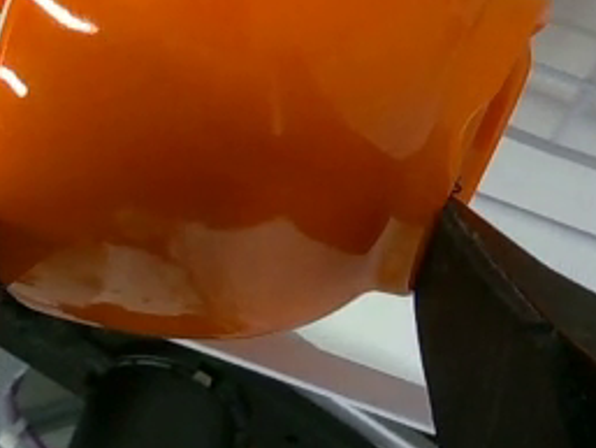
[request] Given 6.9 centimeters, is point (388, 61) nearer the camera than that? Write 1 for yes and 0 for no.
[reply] 0
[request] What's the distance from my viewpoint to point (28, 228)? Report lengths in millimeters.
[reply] 122 millimeters
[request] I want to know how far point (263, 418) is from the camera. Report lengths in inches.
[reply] 15.4 inches
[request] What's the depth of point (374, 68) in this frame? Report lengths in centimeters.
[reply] 11.7 centimeters
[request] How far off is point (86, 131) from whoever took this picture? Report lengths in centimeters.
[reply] 11.3 centimeters
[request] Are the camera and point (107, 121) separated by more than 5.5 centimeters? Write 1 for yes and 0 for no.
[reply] 1
